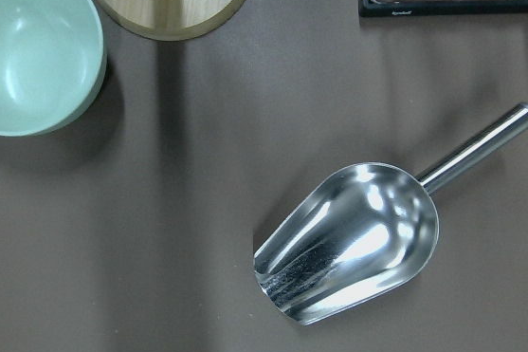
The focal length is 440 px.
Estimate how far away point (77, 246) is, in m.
0.375
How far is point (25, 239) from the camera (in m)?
0.377
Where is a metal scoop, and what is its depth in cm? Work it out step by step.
Pixel: (360, 236)
Endpoints: (380, 163), (428, 259)
Apparent size = √((428 − 380)² + (259 − 163)²) = 107 px
Real size ≈ 7.9 cm
Depth = focal length × real size / apparent size = 440 × 7.9 / 107 = 32.5 cm
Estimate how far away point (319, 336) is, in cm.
36.4
